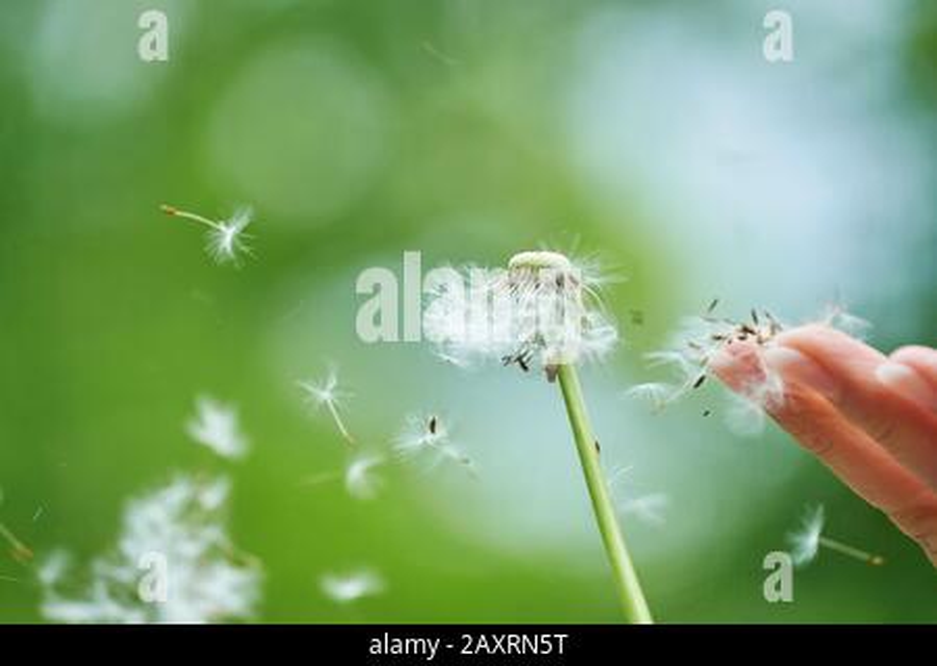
Depth to the green stem @ (602, 500), please. Answer in mm. Just the number.
341
Can you estimate how far point (475, 277) is from the dandelion @ (552, 344) (mm)? Just the number.
48
How far is point (919, 523) from me, looking through this camera (mm)? Just the number.
431
distance camera point (423, 433)
Answer in mm. Just the number.
518
is the dandelion @ (552, 344) further away than 200 mm from cam
Reply YES or NO.
YES
How far into the scene is point (904, 361), counting from the camera (mm)? Just the number.
371
